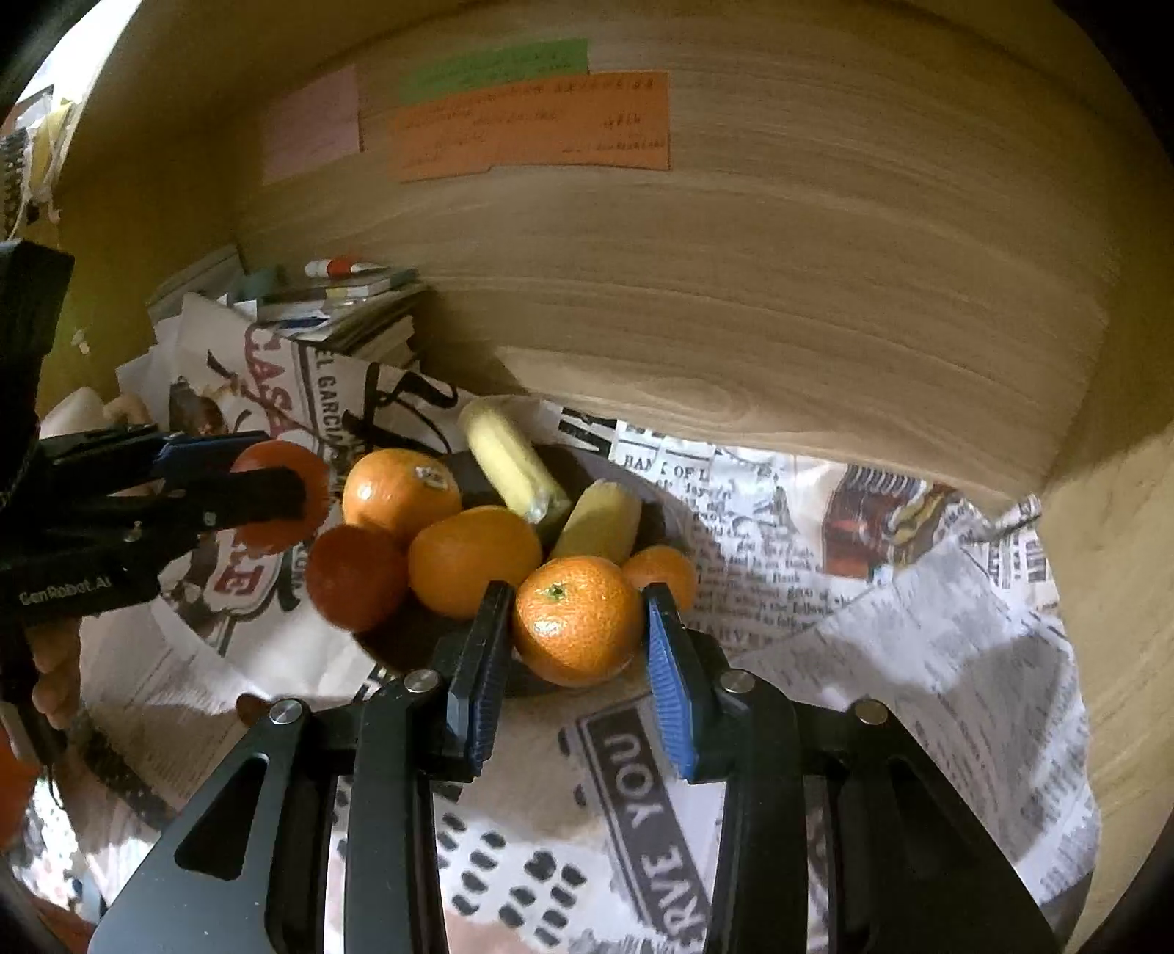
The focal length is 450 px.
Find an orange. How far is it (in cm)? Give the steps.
Pixel: (577, 610)
Edge pixels: (513, 621), (643, 621)
Size in pixels = 643 - 513 = 130 px
Real size ~ 3.1 cm
Distance from the camera = focal length * real size / size in pixels = 450 * 3.1 / 130 = 10.7 cm
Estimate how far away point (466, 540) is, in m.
0.187
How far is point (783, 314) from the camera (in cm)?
23.7
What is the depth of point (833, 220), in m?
0.188
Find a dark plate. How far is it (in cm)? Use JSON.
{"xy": [405, 641], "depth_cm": 19.1}
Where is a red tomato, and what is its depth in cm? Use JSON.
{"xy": [356, 571], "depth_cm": 17.5}
